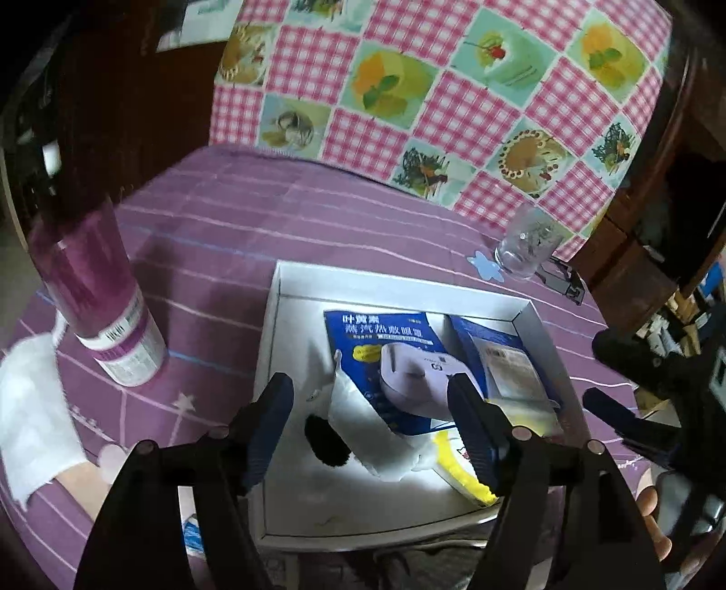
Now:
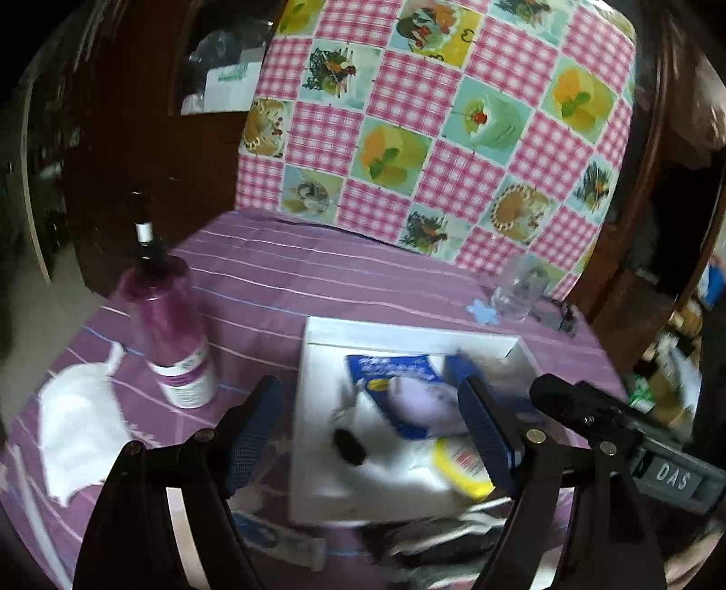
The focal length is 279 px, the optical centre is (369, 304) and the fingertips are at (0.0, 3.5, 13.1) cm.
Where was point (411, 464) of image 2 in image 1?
[408, 465]
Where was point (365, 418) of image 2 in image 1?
[347, 401]
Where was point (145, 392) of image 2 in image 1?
[90, 368]
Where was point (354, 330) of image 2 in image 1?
[336, 279]
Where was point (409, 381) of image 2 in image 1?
[406, 350]
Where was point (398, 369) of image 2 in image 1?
[389, 332]
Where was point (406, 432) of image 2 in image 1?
[402, 423]
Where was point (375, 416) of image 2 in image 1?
[361, 399]
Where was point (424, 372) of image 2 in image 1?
[420, 337]
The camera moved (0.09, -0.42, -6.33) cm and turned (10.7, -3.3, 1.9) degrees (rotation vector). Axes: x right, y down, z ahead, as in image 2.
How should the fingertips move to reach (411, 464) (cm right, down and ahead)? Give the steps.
Same point in image 1: (408, 465)
Lens distortion: noticeable, but triangulation still works here
Without the rotation = (408, 465) rotated by (-10.7, 3.3, -1.9) degrees = (439, 544)
Parallax in y = 544 − 464 = 80 px
Pixels from centre = 544 − 304 = 240 px
Depth = (focal length × move down − pixels from centre × move ahead) ÷ parallax = (279 × (-0.42) − 240 × (-6.33)) ÷ 80 = (-117.18 − (-1519.2)) ÷ 80 = 1402.02 ÷ 80 = 17.5 cm
Right of the camera ≈ 3.0 cm
Down from the camera ≈ 11.4 cm
From the fingertips = (right, down, depth) − fingertips = (3.0, 11.4, 17.5) − (0.0, 3.5, 13.1) = (3.0, 7.9, 4.4) cm
Would the fingertips close on that exact spot? no
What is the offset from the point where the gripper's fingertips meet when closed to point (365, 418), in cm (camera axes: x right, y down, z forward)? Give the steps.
Same point in image 1: (347, 401)
Lens distortion: small
Without the rotation = (347, 401) rotated by (-10.7, 3.3, -1.9) degrees = (366, 464)
Parallax in y = 464 − 418 = 46 px
Pixels from centre = 464 − 304 = 160 px
Depth = (focal length × move down − pixels from centre × move ahead) ÷ parallax = (279 × (-0.42) − 160 × (-6.33)) ÷ 46 = (-117.18 − (-1012.8)) ÷ 46 = 895.62 ÷ 46 = 19.5 cm
Right of the camera ≈ -0.3 cm
Down from the camera ≈ 8.4 cm
From the fingertips = (right, down, depth) − fingertips = (-0.3, 8.4, 19.5) − (0.0, 3.5, 13.1) = (-0.3, 4.9, 6.4) cm
Would the fingertips close on that exact spot? no
